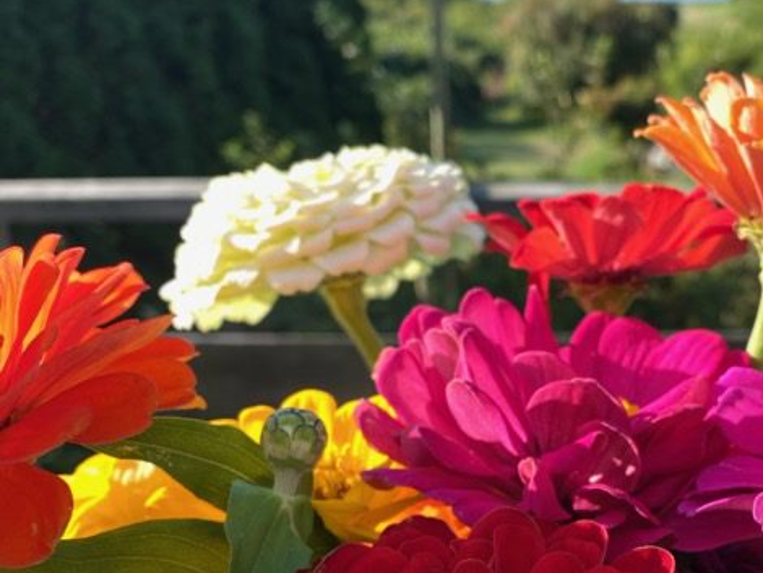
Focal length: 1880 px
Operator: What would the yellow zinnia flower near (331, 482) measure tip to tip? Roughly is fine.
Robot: 8 centimeters
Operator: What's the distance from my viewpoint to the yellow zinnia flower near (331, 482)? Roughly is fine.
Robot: 41 centimeters
